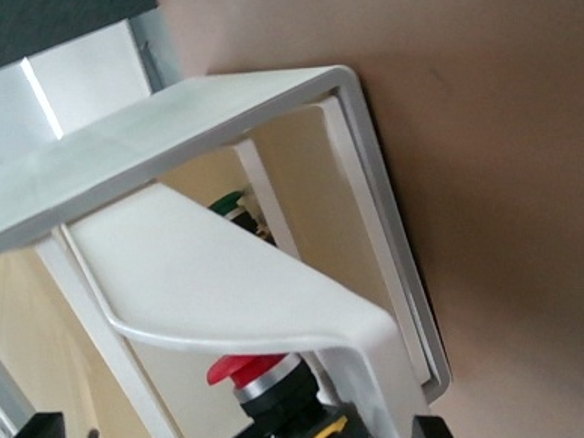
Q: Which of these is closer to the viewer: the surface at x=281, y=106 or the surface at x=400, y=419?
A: The surface at x=400, y=419
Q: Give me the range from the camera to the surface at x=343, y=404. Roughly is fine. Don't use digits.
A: Twenty-five centimetres
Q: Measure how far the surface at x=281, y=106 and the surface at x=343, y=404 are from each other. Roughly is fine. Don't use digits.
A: Twenty centimetres
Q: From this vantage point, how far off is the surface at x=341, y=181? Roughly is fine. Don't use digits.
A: Forty-three centimetres
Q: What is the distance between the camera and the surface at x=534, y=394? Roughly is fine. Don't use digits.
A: Thirty-eight centimetres
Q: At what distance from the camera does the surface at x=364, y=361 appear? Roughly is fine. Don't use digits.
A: Eighteen centimetres
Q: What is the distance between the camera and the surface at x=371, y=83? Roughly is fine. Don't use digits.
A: Thirty-nine centimetres
